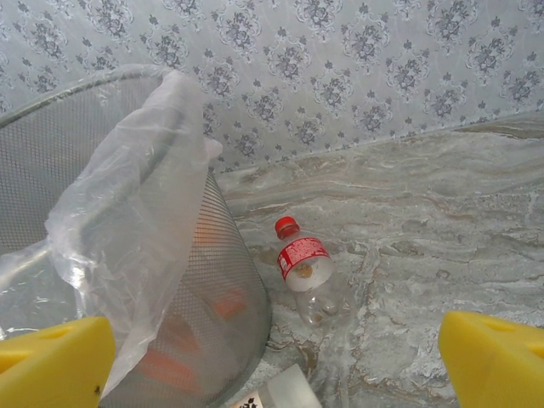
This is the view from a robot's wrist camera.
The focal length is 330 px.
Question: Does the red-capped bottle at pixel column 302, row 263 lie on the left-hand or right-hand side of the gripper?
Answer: It's right for the red-capped bottle at pixel column 302, row 263.

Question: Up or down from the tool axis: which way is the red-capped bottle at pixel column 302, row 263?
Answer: Move down.

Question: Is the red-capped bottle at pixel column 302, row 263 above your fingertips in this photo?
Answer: Yes.

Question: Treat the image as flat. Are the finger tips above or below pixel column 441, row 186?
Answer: In the image, the finger tips are below pixel column 441, row 186.

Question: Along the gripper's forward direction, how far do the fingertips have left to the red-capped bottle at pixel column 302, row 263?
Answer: Around 24.8 cm to go.

